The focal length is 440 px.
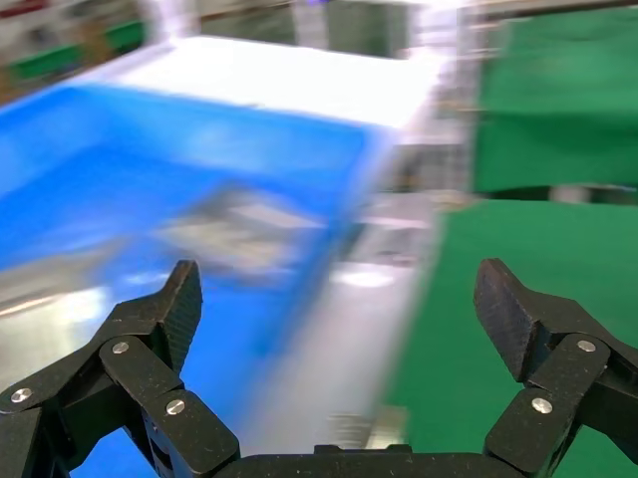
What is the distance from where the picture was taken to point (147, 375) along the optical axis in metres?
0.10

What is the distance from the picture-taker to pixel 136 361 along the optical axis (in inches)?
3.93

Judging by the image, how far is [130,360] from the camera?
100mm

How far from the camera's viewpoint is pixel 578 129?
1.01 meters

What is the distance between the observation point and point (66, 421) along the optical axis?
0.309 feet

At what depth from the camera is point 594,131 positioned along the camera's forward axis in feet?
3.30

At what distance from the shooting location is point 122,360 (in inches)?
3.93
